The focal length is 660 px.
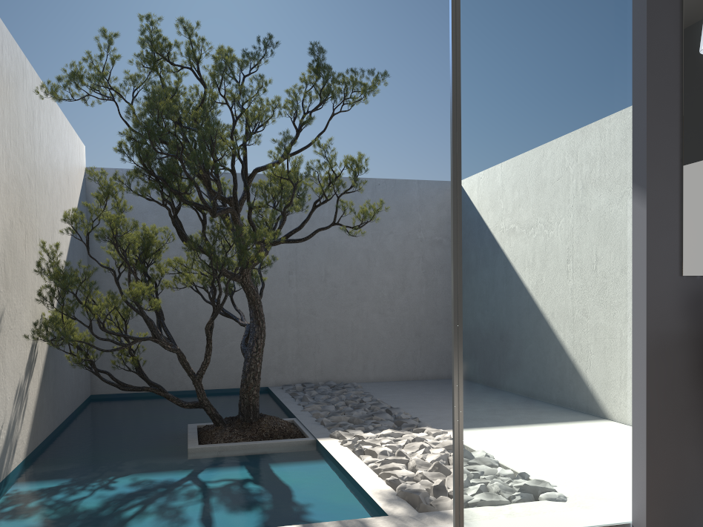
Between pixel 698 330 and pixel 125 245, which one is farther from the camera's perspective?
pixel 125 245

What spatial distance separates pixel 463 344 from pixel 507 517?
2.68 feet

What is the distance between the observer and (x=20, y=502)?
379 cm

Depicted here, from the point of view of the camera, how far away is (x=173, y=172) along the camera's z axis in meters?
4.65

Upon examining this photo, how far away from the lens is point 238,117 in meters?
4.85

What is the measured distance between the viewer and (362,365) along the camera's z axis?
8.77m

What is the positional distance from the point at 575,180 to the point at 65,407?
5.30m

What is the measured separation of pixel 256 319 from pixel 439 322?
13.3 feet

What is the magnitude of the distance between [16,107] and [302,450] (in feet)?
10.7

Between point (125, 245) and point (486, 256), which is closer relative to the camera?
point (486, 256)

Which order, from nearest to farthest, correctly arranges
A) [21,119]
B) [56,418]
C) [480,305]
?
[480,305], [21,119], [56,418]

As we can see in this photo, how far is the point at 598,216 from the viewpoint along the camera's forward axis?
3052mm

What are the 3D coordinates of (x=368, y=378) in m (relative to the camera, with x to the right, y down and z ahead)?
(0.23, 1.55, 8.77)

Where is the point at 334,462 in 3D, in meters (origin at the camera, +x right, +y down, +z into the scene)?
(-0.12, 1.41, 4.55)

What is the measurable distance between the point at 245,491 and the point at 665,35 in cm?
332

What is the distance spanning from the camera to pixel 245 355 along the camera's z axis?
549 centimetres

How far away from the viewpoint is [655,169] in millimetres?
3003

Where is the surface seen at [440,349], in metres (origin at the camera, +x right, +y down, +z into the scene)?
(1.23, 1.20, 9.04)

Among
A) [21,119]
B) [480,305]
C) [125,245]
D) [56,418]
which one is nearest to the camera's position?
[480,305]

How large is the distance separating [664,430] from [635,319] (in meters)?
0.53

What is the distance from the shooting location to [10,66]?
4704mm

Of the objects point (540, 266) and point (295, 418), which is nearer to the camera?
point (540, 266)

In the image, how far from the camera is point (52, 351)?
576 cm
